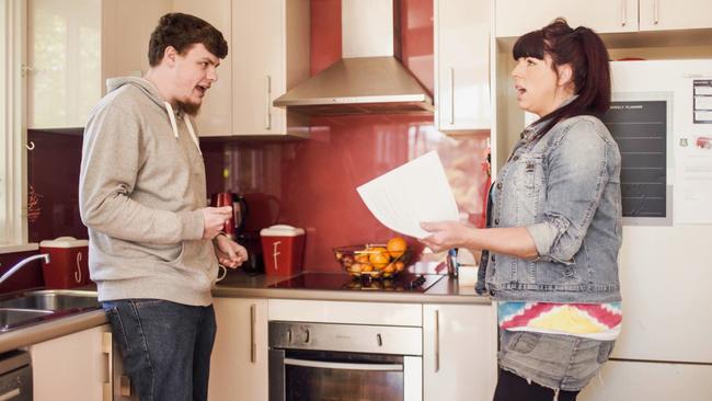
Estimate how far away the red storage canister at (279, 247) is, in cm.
292.8
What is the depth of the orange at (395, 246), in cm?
275.8
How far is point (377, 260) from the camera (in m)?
2.670
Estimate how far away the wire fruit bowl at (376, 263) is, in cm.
268.9
